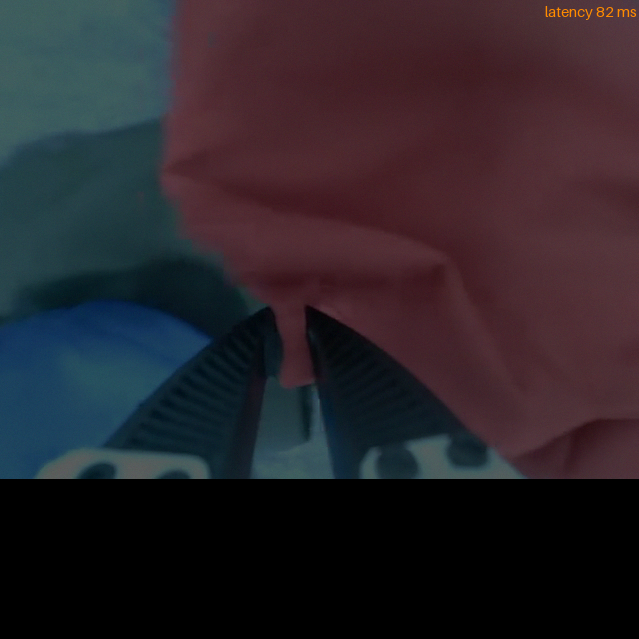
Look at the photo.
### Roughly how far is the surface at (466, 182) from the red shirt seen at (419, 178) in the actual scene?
roughly 1.5 cm

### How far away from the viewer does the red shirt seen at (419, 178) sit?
roughly 14.0 cm

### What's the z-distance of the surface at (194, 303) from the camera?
roughly 15.4 cm

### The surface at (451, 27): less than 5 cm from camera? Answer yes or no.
no

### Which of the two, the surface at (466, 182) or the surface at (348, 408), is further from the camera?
the surface at (466, 182)

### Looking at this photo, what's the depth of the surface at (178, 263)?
roughly 15.0 cm

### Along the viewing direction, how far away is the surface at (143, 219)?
roughly 14.5 cm

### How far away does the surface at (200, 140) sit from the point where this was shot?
roughly 12.9 cm

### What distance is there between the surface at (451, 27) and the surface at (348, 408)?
roughly 10.5 cm

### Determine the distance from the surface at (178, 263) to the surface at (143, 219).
roughly 1.8 cm

